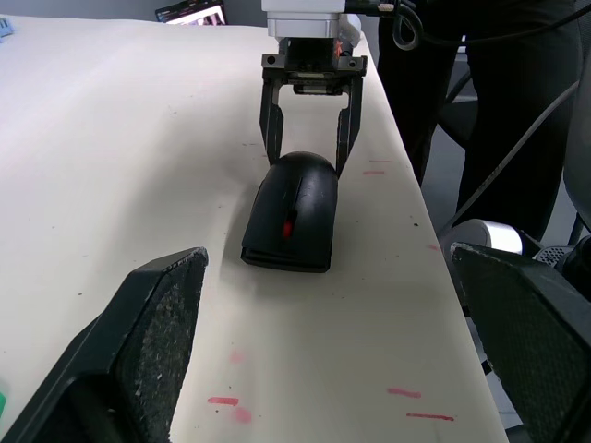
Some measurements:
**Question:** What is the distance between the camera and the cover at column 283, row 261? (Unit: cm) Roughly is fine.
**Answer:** Around 22 cm.

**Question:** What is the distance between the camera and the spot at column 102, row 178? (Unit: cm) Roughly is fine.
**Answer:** Around 31 cm.

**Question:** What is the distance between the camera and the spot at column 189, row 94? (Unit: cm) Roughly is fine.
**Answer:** Around 44 cm.

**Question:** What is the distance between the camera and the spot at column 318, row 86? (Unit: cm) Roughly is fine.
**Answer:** Around 28 cm.

